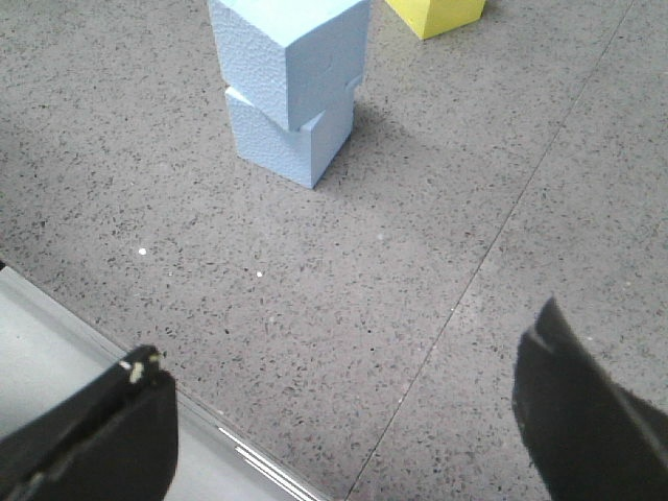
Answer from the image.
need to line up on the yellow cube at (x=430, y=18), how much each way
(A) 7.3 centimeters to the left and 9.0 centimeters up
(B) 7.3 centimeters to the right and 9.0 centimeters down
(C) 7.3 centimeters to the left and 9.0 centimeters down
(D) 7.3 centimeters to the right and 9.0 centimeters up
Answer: D
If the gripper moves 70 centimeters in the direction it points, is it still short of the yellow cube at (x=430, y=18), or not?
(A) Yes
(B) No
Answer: B
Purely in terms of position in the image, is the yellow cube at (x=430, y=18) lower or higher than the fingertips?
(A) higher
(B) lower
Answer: A
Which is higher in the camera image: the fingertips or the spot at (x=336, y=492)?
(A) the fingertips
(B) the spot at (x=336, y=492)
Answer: A
